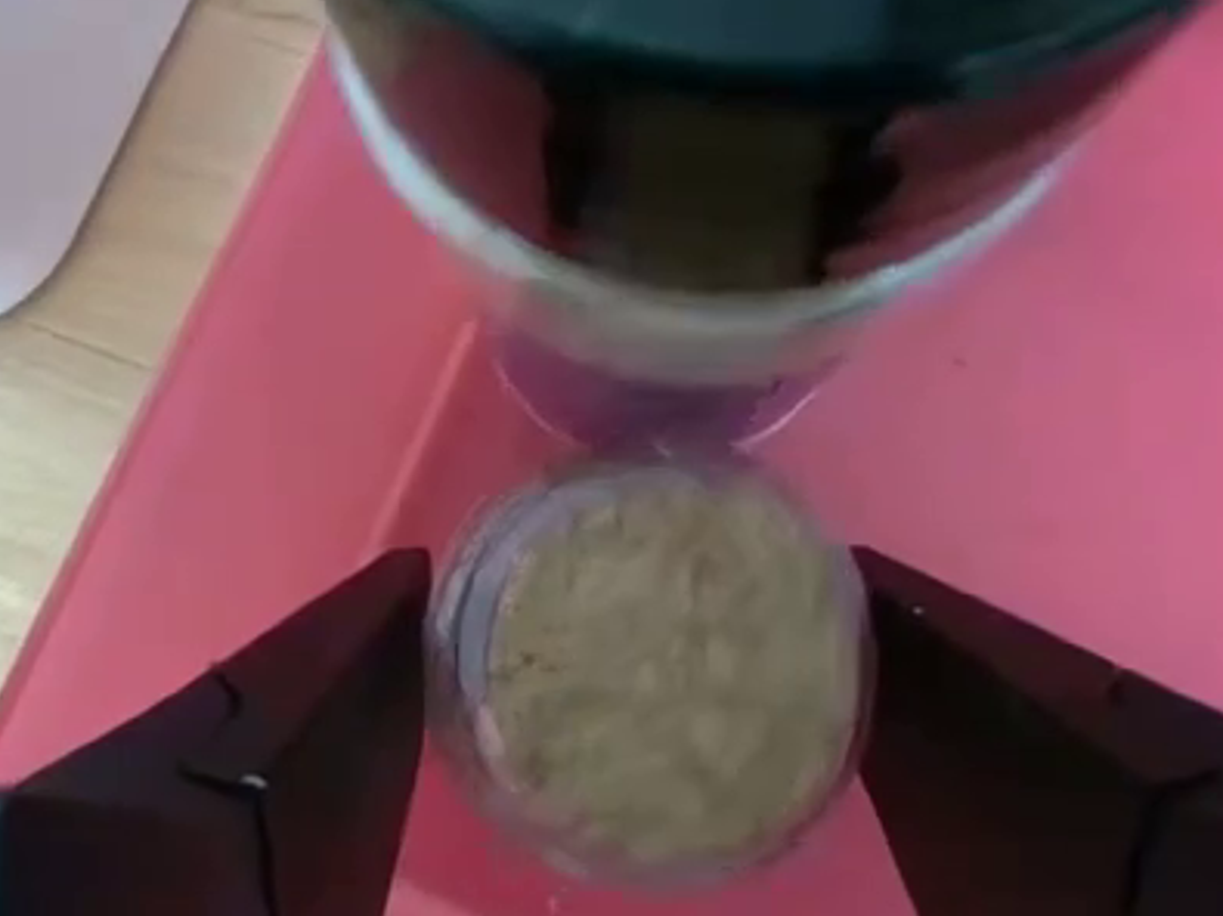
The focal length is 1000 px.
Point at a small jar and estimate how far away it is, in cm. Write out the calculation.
Position in the image: (654, 663)
Endpoints: (430, 679), (875, 657)
Size in the image = √((875 − 430)² + (679 − 657)²) = 446 px
Real size ≈ 3.8 cm
Depth = focal length × real size / size in the image = 1000 × 3.8 / 446 = 8.5 cm
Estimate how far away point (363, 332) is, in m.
0.15
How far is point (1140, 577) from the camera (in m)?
0.13
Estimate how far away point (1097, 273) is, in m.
0.14
